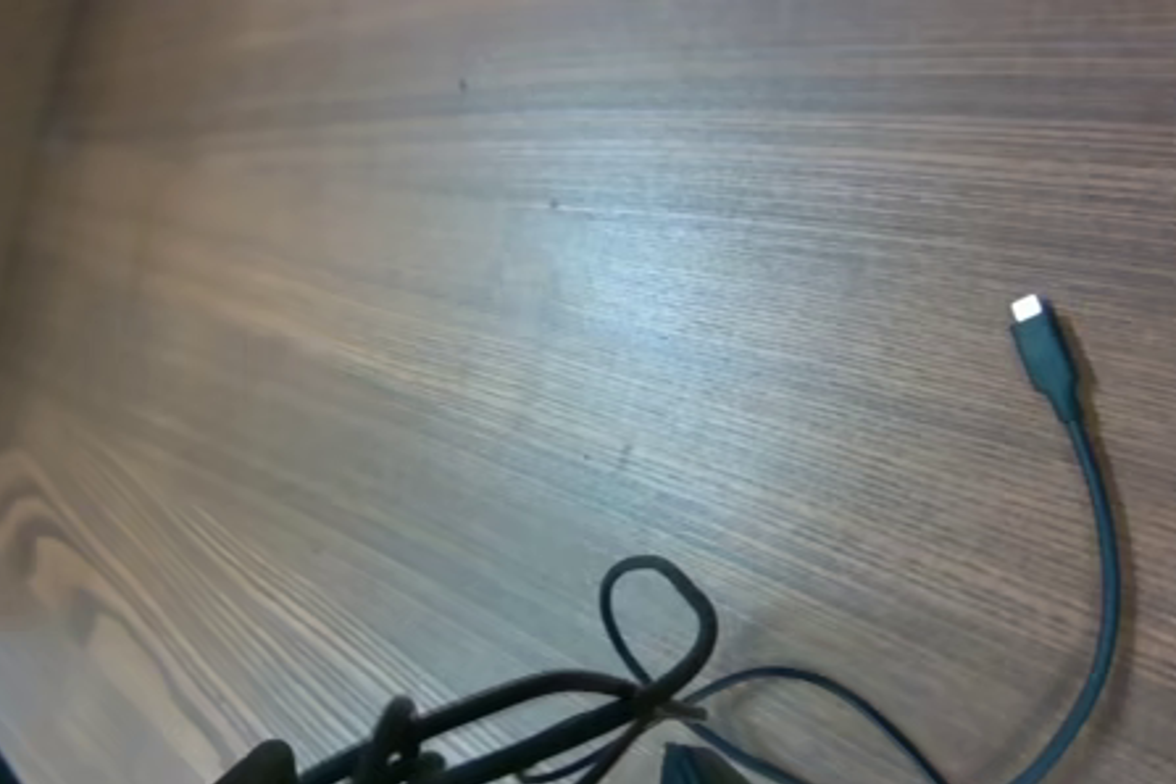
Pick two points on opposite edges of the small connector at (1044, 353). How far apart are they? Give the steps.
Physical span ≈ 4.1 cm
Edges: (1022, 297), (1072, 422)
Apparent span = √((1072 − 1022)² + (422 − 297)²) = 135 px
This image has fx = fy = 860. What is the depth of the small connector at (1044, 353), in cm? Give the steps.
Depth = focal length × physical span ÷ apparent span = 860 × 4.1 ÷ 135 = 26.1 cm
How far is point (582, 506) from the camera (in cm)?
36.1
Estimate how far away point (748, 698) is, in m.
0.305
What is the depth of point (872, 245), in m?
0.294
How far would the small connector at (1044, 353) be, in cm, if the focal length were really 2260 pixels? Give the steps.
Depth = focal length × physical span ÷ apparent span = 2260 × 4.1 ÷ 135 = 68.6 cm
